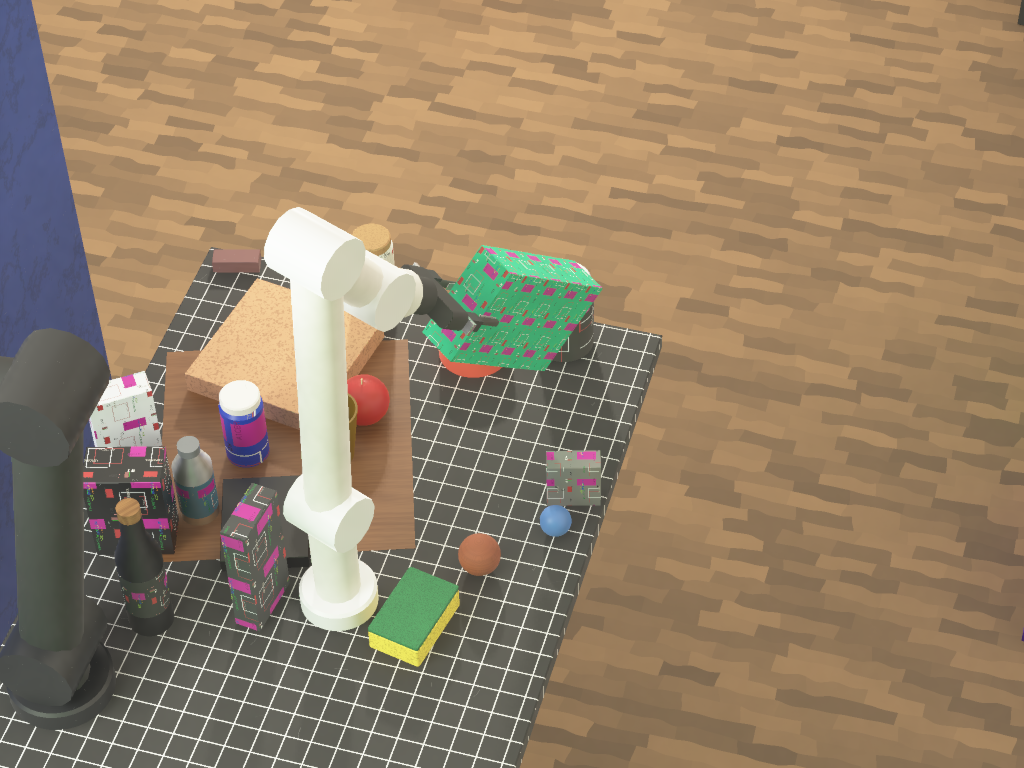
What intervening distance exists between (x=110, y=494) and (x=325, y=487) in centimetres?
34.6

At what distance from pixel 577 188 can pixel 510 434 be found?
4.371 feet

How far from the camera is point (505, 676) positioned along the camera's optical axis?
10.209ft

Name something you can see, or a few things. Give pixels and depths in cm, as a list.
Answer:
- box (520, 306): 313.7 cm

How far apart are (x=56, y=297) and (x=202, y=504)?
1.944ft

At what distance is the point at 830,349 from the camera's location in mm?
4342

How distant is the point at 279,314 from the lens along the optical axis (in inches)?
137.91

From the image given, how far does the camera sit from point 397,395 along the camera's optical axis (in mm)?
3441

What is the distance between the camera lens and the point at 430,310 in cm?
302.5

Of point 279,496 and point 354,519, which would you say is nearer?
point 354,519

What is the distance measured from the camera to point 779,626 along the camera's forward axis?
12.905ft

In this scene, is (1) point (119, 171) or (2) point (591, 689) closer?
(2) point (591, 689)

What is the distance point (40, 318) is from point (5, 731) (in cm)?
79.3

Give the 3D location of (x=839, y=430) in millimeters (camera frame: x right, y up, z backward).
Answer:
(572, -81, -4213)

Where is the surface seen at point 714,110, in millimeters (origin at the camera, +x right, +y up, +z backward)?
(401, 542, -4779)

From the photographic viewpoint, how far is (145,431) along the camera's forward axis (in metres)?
3.276

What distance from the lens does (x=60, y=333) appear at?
8.717ft

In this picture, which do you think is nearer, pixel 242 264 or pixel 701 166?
pixel 242 264
